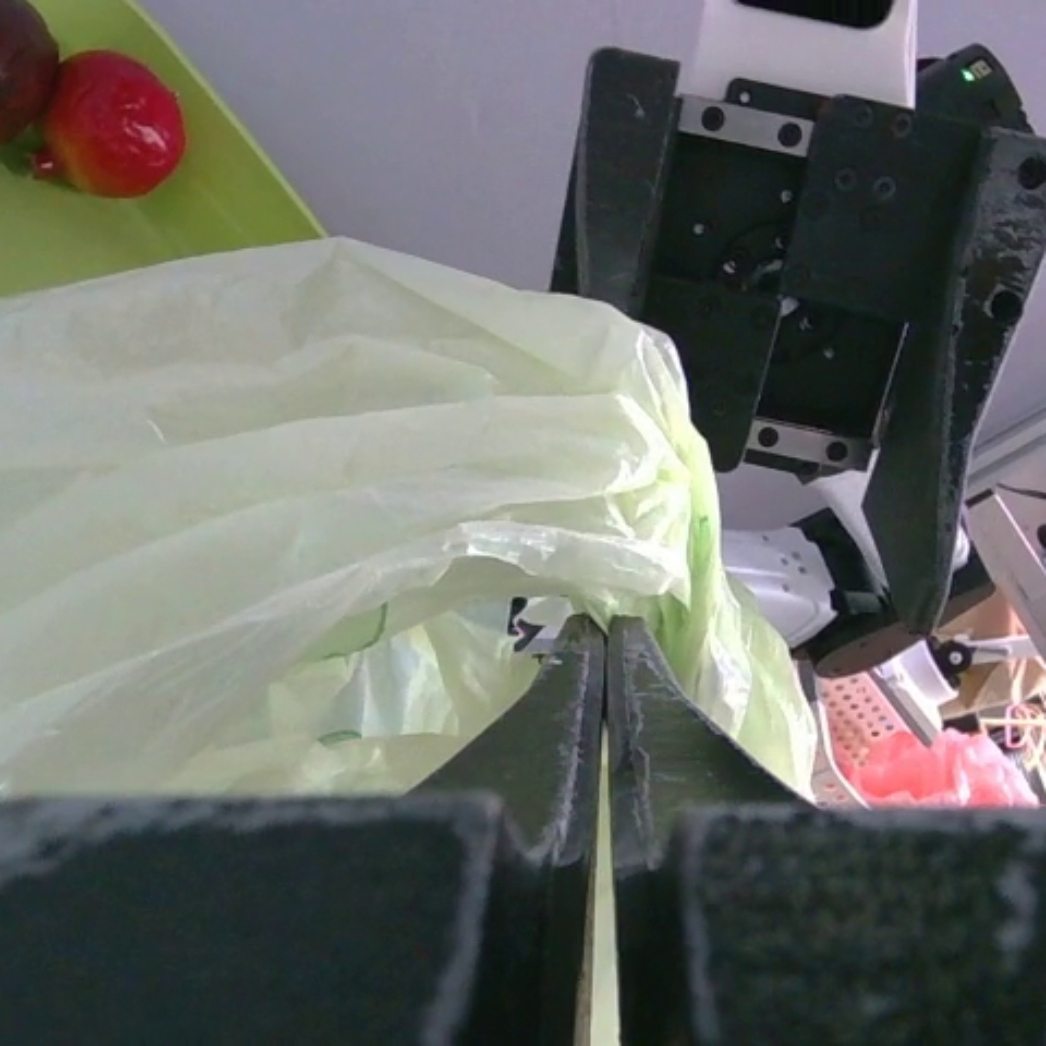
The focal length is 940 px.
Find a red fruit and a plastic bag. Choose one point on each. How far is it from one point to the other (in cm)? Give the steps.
Red fruit: at (114, 136), depth ≈ 49.7 cm
Plastic bag: at (909, 774), depth ≈ 80.9 cm
Offset in the image plane ≈ 67.2 cm
Depth offset = 80.9 - 49.7 = 31.2 cm
Distance = sqrt(offset in the image plane^2 + depth offset^2) = sqrt(67.2^2 + 31.2^2) = 74.1 cm
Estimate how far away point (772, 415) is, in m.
0.26
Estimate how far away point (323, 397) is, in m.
0.19
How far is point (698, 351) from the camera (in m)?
0.24
